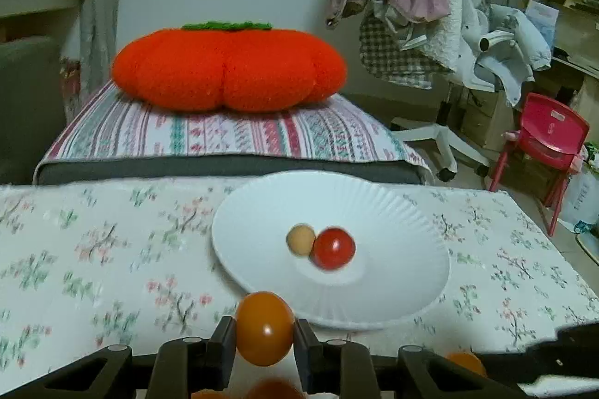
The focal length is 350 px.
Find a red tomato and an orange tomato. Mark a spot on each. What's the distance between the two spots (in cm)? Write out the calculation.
Red tomato: pixel (333, 248), depth: about 29.5 cm
Orange tomato: pixel (264, 319), depth: about 14.7 cm
Difference across the image: about 6.7 cm
Depth difference = 29.5 - 14.7 = 14.8 cm
Straight-line distance = sqrt(difference across the image^2 + depth difference^2) = sqrt(6.7^2 + 14.8^2) = 16.2 cm
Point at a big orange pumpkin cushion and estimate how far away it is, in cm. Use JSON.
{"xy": [174, 69], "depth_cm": 38.1}
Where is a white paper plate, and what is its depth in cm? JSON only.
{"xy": [398, 271], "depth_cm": 29.5}
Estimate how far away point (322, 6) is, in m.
1.50
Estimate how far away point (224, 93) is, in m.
0.40
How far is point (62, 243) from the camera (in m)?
0.30
